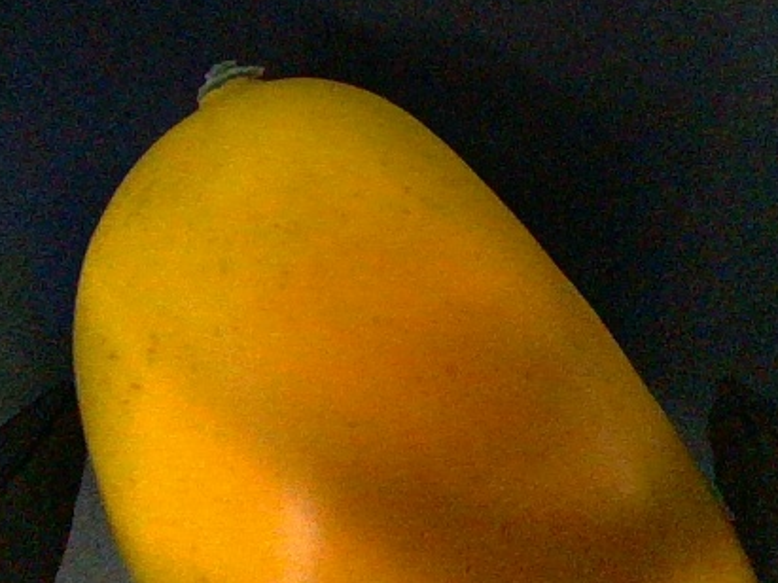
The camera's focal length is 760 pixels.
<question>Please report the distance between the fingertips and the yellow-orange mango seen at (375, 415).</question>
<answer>32 mm</answer>
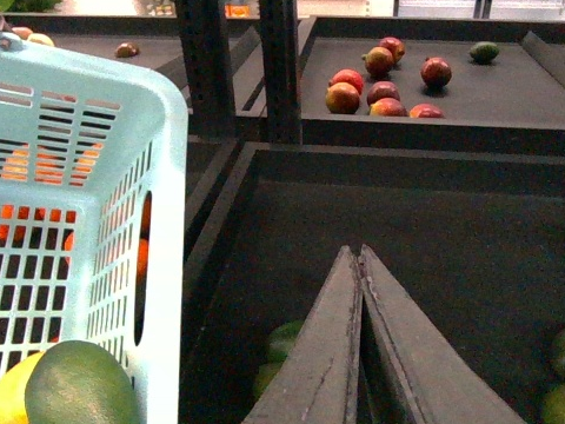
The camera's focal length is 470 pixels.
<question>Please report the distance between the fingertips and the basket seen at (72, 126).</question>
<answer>328 mm</answer>
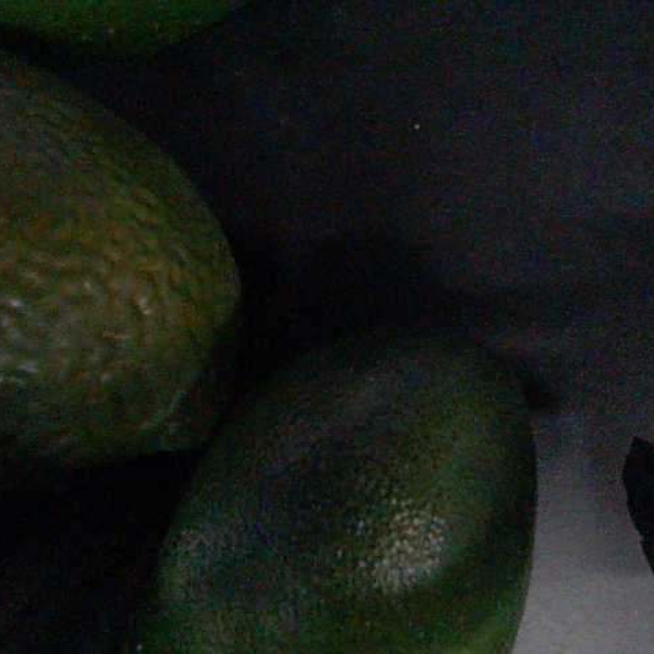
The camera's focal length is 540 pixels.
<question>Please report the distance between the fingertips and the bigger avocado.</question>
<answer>65 mm</answer>
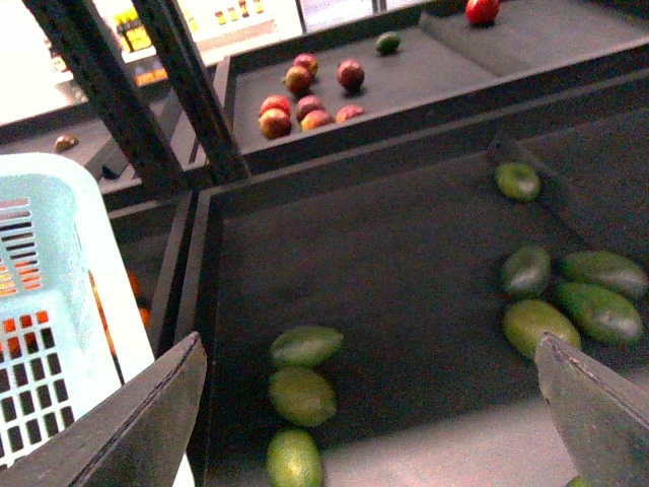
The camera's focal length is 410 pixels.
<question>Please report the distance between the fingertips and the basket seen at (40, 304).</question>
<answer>393 mm</answer>
